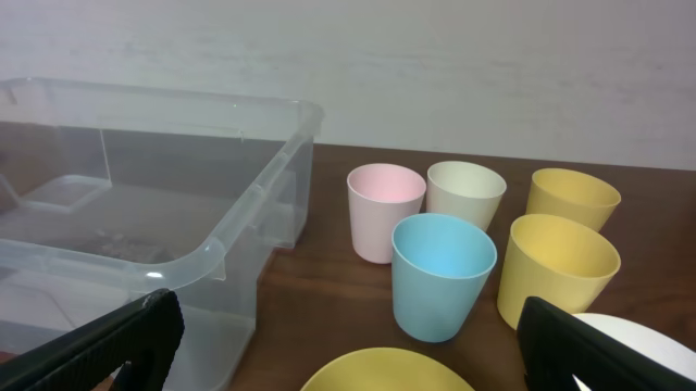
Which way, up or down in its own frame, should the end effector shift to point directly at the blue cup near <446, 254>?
down
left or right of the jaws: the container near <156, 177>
left
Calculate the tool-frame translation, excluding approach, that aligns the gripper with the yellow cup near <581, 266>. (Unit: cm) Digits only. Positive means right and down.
19.5, 10.4
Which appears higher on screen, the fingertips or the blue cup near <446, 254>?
the blue cup near <446, 254>
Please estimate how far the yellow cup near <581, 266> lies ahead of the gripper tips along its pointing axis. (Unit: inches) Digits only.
6.6
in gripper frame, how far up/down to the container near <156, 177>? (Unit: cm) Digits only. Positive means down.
9.1
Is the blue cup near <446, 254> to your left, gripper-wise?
no
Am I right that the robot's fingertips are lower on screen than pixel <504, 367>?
no
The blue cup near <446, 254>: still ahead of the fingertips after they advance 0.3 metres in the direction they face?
no
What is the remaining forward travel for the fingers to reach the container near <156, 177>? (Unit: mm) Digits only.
330
